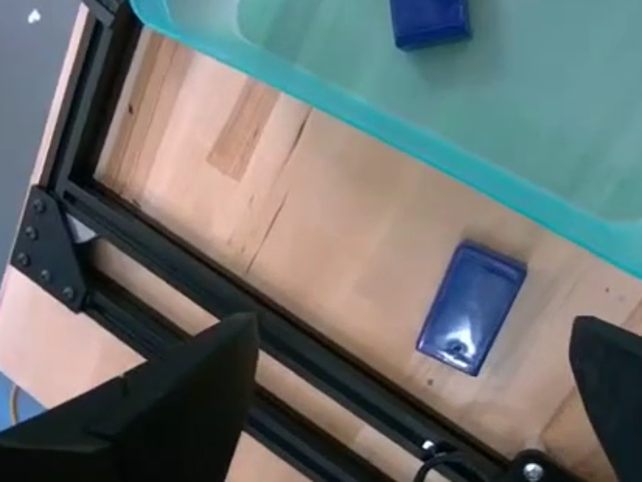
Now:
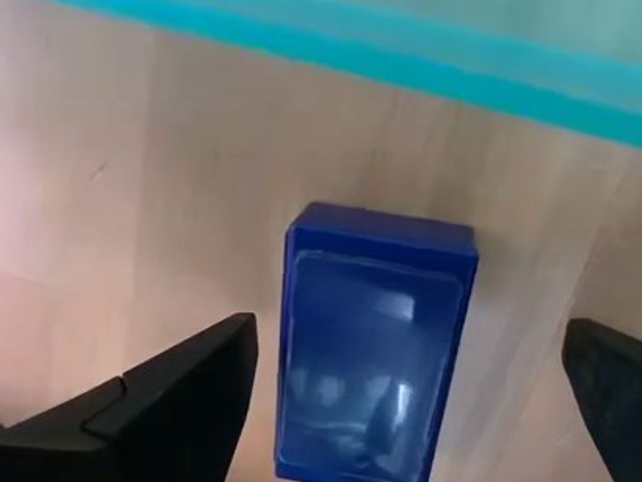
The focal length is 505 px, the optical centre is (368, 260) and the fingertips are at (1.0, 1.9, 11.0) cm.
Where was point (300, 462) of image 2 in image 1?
[429, 343]
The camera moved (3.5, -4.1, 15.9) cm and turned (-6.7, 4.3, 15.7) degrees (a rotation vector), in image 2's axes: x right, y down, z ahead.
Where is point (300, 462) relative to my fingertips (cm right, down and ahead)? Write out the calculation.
In image 1: (429, 343)
Lens distortion: small
Corrected for the turn = (429, 343) rotated by (6.7, -4.3, -15.7) degrees = (403, 269)
Parallax in y = 269 - 462 = -193 px
Pixels from centre = 269 - 260 = 9 px
Depth = (focal length * move down - pixels from centre * move ahead) / parallax = (505 * (-4.1) - 9 * 15.9) / (-193) = (-2070.5 - 143.1) / (-193) = -2213.6 / (-193) = 11.5 cm
Right of the camera = (x - centre x) * depth / focal length = (300 - 368) * 11.5 / 505 = -1.5 cm
Down from the camera = (y - centre y) * depth / focal length = (462 - 260) * 11.5 / 505 = 4.6 cm
From the fingertips = (right, down, depth) - fingertips = (-1.5, 4.6, 11.5) - (1.0, 1.9, 11.0) = (-2.5, 2.7, 0.5) cm
Between the fingers? no
